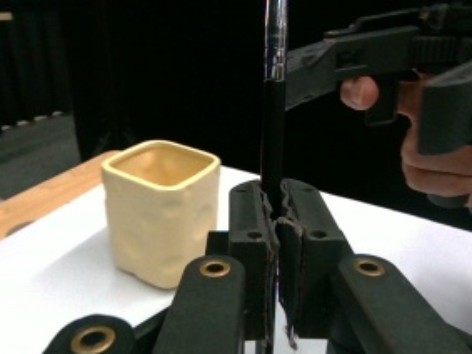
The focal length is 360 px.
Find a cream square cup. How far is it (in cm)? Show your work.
Location: (162, 174)
Edges: (160, 141), (160, 286)
Apparent size = 286 − 141 = 145 px
True size ≈ 13.9 cm
Depth = focal length × true size ÷ apparent size = 360 × 13.9 ÷ 145 = 34.5 cm
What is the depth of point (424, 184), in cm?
22.2
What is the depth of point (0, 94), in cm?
208.3
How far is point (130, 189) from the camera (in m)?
0.289
